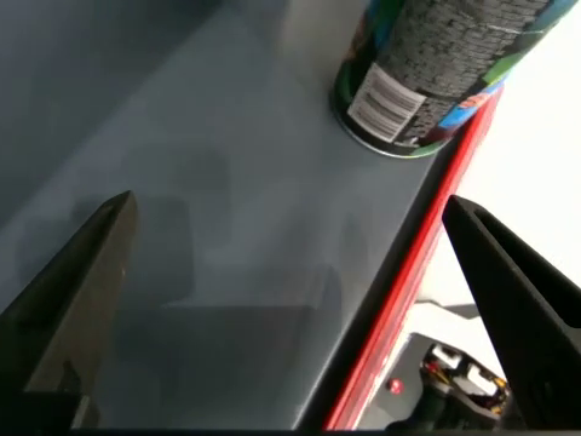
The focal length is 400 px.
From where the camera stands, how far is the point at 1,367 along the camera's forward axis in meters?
0.065

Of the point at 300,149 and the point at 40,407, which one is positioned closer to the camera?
the point at 40,407

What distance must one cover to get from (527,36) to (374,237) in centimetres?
9.1

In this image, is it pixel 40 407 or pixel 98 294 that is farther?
pixel 98 294

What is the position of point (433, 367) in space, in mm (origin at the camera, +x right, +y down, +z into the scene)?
(334, 351, 945)

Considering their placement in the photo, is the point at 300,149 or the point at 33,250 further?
the point at 300,149

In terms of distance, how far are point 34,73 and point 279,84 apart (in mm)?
121

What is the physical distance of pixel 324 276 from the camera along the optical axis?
170 mm

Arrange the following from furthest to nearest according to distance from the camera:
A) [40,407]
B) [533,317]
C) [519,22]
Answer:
[519,22] > [533,317] > [40,407]

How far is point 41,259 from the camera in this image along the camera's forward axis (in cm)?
15.5

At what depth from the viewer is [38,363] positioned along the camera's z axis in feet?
0.219

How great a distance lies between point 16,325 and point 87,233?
0.097ft

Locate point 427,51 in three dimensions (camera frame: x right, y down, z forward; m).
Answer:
(0.048, -0.058, 0.142)

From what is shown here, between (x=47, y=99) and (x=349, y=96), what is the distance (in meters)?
0.143

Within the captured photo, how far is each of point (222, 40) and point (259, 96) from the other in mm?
40

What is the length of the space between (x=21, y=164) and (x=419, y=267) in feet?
0.610

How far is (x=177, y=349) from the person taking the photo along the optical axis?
0.150 m

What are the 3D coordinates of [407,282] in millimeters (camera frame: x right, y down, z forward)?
(52, 29, 181)

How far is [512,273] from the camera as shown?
9.9 centimetres

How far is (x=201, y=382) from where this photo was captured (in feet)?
0.483

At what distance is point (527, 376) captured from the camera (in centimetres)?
9.2

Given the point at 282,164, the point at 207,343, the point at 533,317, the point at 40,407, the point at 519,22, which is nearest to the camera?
the point at 40,407

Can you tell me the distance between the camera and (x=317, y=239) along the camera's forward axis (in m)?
0.176
